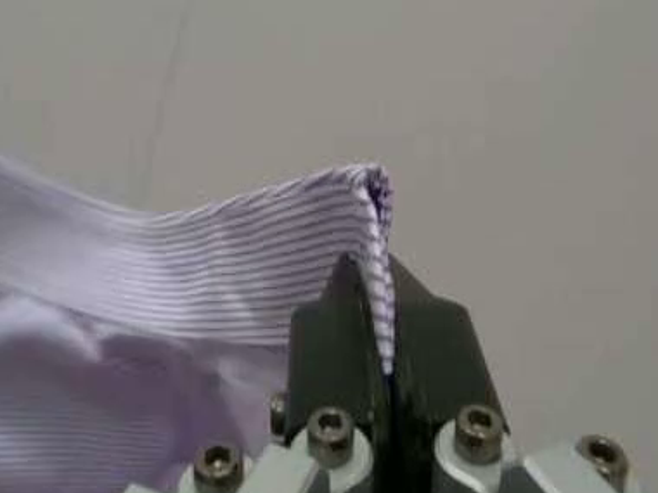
Q1. Pixel 42,28 — depth, in centimeters?
A1. About 57.5 cm

Q2. At what distance from the camera does pixel 201,6 appear, in centimeters?
A2. About 55.5 cm

Q3. What's the z-distance of pixel 38,125 from the camera, in centimeters?
A3. About 58.1 cm

Q4. dist pixel 503,49 to pixel 246,66, in centimeters?
A4. About 23.9 cm

Q5. distance from camera to pixel 246,66, in centimeters?
A5. About 55.2 cm

Q6. Depth of pixel 37,14 from the viewer, in centimeters?
A6. About 57.5 cm

Q7. Estimate how far pixel 42,28 lies from pixel 38,125 in the physical scene. Give it in centimeters.
A7. About 7.3 cm

